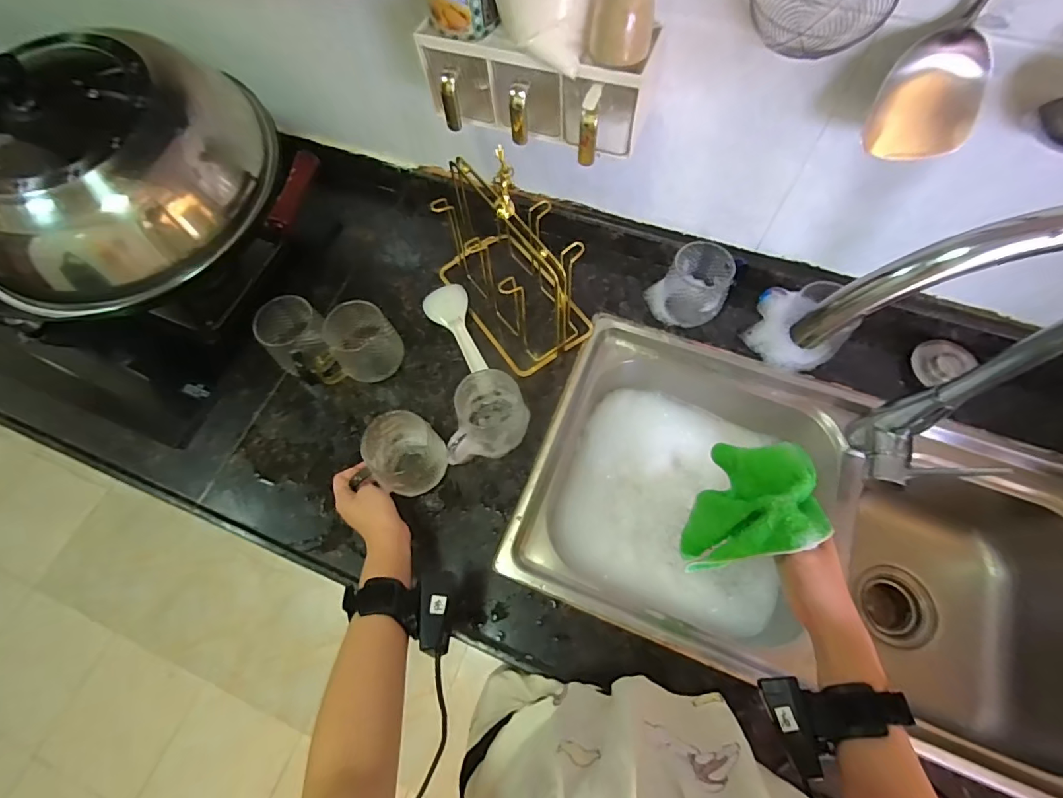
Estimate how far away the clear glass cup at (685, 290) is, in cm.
68.2
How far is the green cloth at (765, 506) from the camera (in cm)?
50.8
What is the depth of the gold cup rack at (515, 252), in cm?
63.4
